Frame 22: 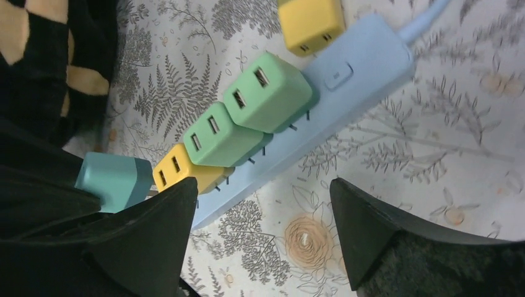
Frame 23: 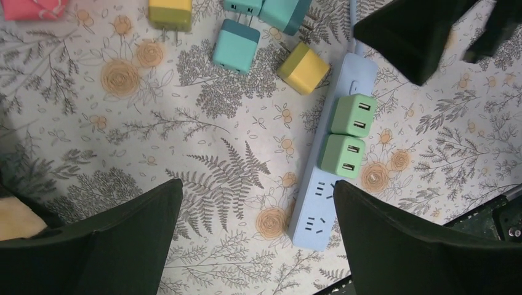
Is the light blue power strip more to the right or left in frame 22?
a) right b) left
a

